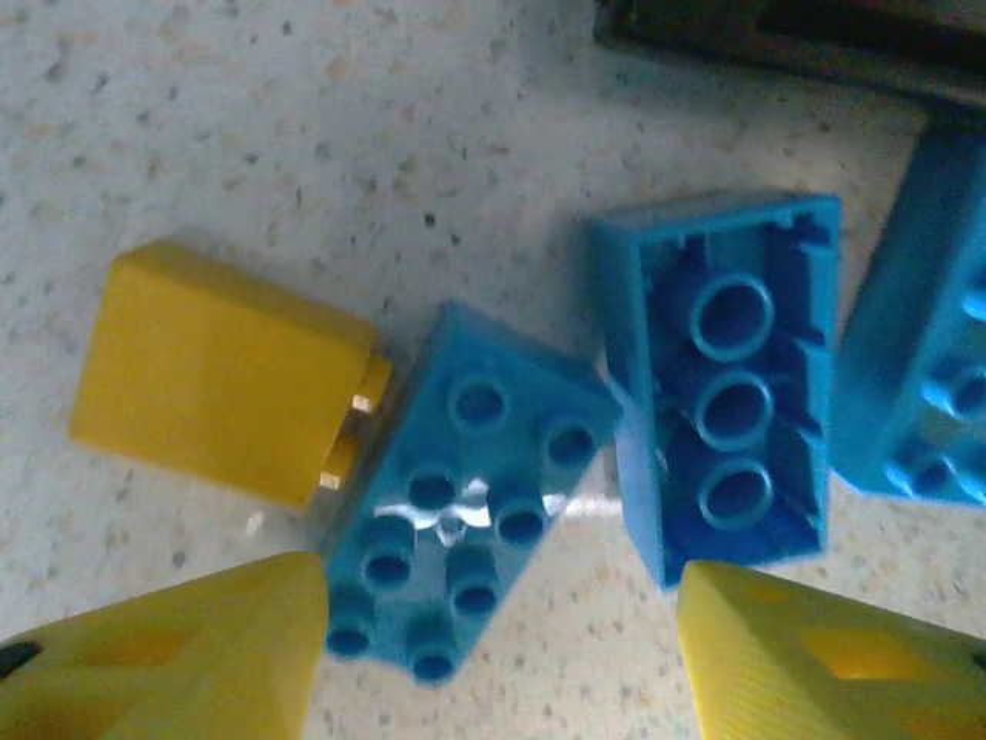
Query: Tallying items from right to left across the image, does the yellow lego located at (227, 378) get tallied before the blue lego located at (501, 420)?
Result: no
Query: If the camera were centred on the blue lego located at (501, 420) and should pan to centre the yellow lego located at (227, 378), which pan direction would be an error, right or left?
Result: right
